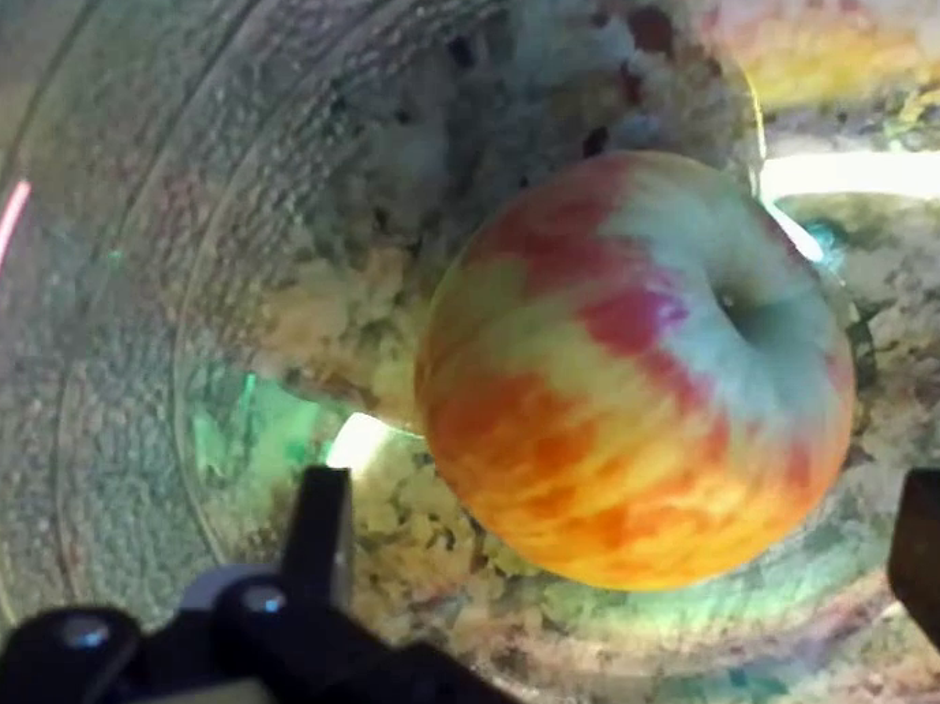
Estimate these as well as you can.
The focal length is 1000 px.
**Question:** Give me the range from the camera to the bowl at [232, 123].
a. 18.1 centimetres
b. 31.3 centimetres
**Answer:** a.

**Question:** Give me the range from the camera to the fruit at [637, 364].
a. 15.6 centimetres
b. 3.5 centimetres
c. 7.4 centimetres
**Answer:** a.

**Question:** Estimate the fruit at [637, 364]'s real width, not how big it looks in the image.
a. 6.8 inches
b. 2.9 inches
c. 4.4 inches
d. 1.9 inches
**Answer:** b.

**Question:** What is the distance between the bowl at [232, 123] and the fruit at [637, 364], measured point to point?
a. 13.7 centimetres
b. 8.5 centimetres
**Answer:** b.

